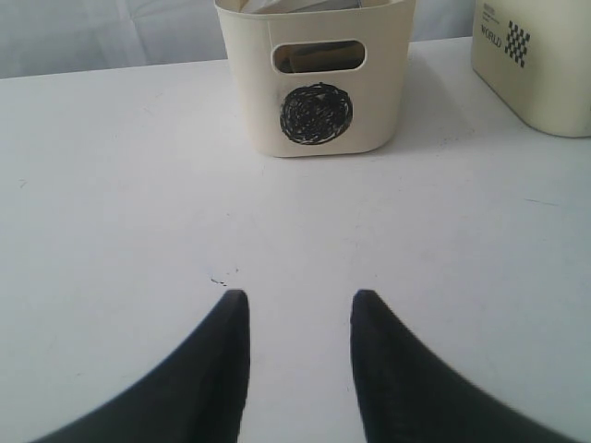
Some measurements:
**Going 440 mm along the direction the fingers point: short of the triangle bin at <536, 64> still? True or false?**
false

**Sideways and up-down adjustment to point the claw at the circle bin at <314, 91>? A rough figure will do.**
15 mm to the right; 26 mm up

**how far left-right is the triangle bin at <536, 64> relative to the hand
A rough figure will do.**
200 mm to the right

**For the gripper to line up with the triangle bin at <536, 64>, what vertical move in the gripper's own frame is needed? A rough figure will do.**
44 mm up

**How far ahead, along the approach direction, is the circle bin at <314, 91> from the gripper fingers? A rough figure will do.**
270 mm

